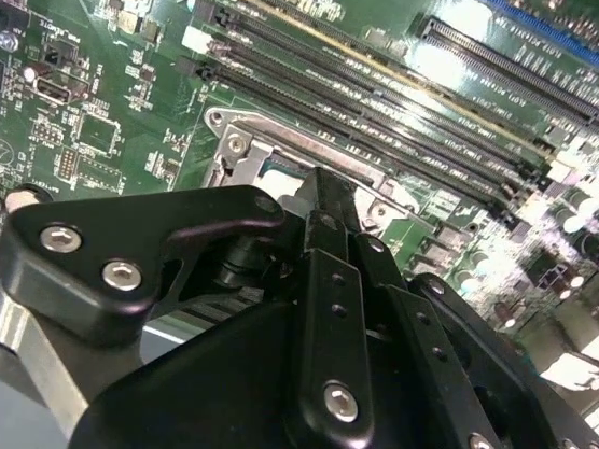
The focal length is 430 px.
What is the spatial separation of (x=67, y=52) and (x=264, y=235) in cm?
13.0

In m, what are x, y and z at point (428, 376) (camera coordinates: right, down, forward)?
(0.023, 0.027, 0.078)

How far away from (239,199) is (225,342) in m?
0.044

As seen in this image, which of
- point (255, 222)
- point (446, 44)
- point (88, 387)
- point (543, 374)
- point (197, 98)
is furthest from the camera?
point (543, 374)

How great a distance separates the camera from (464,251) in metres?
0.208

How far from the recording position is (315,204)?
135mm

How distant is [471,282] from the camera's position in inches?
8.15

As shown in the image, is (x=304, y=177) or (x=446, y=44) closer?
(x=446, y=44)

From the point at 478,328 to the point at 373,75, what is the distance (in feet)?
0.350

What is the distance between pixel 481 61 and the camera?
15.8cm

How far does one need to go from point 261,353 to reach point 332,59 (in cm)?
12.9

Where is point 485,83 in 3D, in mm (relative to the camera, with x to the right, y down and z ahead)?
(75, -57, 170)

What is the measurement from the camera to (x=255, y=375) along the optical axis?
0.229ft

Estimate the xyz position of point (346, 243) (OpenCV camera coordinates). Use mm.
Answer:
(13, 5, 116)

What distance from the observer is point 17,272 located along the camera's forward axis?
0.065 m

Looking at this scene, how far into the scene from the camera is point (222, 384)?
0.214 feet

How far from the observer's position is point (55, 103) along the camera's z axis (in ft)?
0.598

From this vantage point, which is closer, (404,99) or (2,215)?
(404,99)

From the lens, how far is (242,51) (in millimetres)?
166

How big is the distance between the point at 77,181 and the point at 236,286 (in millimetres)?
133

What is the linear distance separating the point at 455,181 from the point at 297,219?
0.095 metres

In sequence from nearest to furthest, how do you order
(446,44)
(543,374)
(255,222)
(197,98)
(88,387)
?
(88,387), (255,222), (446,44), (197,98), (543,374)

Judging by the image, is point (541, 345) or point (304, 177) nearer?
point (304, 177)
